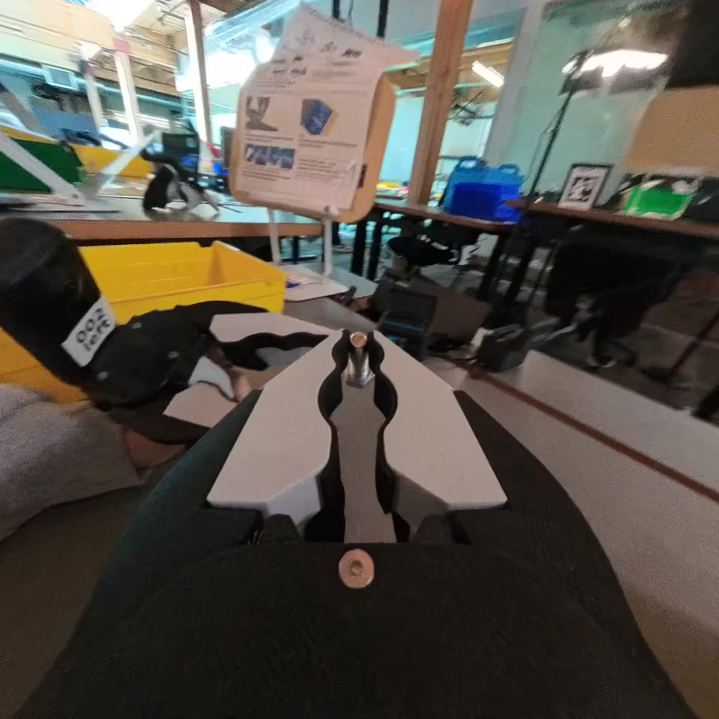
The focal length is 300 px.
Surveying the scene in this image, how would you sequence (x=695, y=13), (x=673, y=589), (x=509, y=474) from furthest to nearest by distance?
(x=695, y=13) → (x=673, y=589) → (x=509, y=474)

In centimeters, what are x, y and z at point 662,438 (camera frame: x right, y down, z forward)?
(36.8, 9.6, 36.6)

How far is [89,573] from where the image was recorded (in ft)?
0.60

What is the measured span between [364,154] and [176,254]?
36.4 centimetres

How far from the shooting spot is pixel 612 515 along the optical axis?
0.869ft

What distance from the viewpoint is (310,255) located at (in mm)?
3627

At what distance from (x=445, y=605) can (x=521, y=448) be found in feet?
0.14

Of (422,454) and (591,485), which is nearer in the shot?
(422,454)

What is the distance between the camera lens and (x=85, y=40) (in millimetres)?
4349

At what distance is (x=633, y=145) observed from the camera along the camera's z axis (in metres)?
1.13

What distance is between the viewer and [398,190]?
3.87 meters

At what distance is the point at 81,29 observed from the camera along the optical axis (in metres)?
4.29

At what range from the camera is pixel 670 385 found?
188.6 centimetres

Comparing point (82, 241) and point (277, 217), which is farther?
point (277, 217)

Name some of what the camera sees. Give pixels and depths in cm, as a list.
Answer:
- stand [307, 117]: 55.9 cm
- silver bolt [357, 363]: 14.1 cm
- grey table [545, 428]: 35.6 cm

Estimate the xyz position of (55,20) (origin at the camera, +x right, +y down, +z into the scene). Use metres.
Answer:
(-4.150, -4.626, 4.115)

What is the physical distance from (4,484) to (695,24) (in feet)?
5.73

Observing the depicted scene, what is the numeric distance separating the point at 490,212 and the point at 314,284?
1.37 meters
